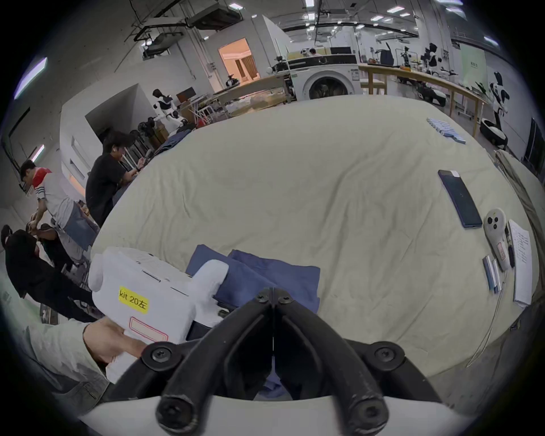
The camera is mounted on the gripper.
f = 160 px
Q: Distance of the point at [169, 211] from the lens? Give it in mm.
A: approx. 447 mm
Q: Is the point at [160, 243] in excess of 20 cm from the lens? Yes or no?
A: yes
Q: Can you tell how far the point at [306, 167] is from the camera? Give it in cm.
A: approx. 38.3 cm
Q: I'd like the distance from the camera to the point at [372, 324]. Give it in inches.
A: approx. 6.4 in
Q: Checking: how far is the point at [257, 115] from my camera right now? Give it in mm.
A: approx. 809 mm
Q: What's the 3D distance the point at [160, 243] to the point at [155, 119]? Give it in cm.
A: approx. 426.9 cm
